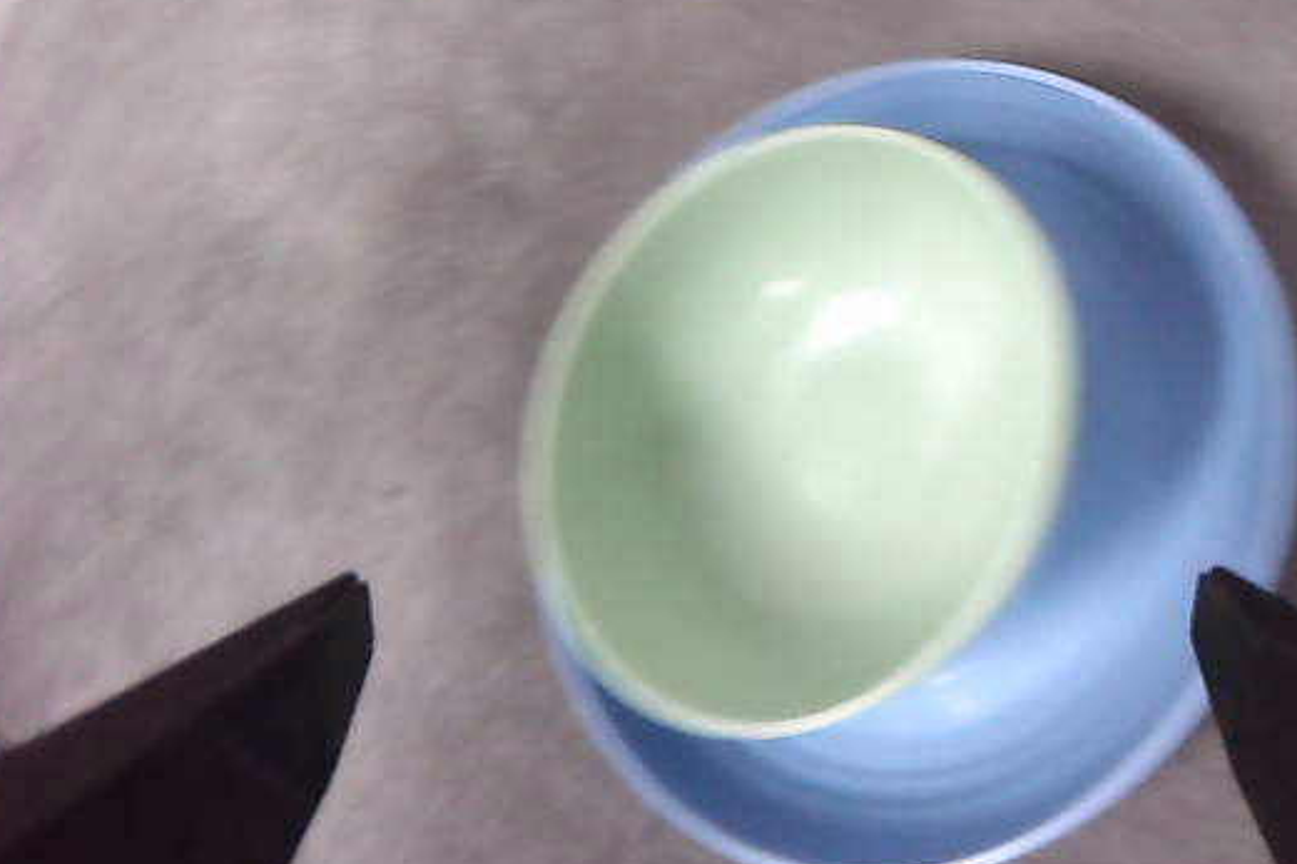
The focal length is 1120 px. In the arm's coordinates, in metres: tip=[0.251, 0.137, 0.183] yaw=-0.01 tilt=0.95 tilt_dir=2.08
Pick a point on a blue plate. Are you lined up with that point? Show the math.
Blue plate: pixel (952, 778)
Where the gripper would land if it went straight down: (1179, 717)
Gap right in the picture: about -0.056 m
Gap up in the picture: about -0.011 m
Picture right, in the arm's axes = (cos(yaw), sin(yaw)) = (cos(-0.01), sin(-0.01)) = (1.000, -0.010)
Picture up, in the arm's axes = (-sin(yaw), cos(yaw)) = (0.010, 1.000)
Move = gap right * picture right + gap up * picture up = -0.056 * (1.000, -0.010) + (-0.011) * (0.010, 1.000) = (-0.056, -0.010) m
New position = tip + move = (0.251, 0.137) + (-0.056, -0.010) = (0.195, 0.127) m
Distance to move = sqrt((-0.056)^2 + (-0.010)^2) = 0.057 m
Lined up (within 0.02 m)? 0.057 >= 0.02, so no
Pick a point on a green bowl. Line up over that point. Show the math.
Green bowl: pixel (802, 397)
Where the gripper would land if it went straight down: (1179, 717)
Gap right in the picture: about -0.091 m
Gap up in the picture: about 0.089 m
Picture right, in the arm's axes = (cos(yaw), sin(yaw)) = (cos(-0.01), sin(-0.01)) = (1.000, -0.010)
Picture up, in the arm's axes = (-sin(yaw), cos(yaw)) = (0.010, 1.000)
Move = gap right * picture right + gap up * picture up = -0.091 * (1.000, -0.010) + 0.089 * (0.010, 1.000) = (-0.090, 0.090) m
New position = tip + move = (0.251, 0.137) + (-0.090, 0.090) = (0.161, 0.227) m
Distance to move = sqrt((-0.090)^2 + 0.090^2) = 0.127 m
Lined up to begin with (within 0.02 m)? 0.127 >= 0.02, so no
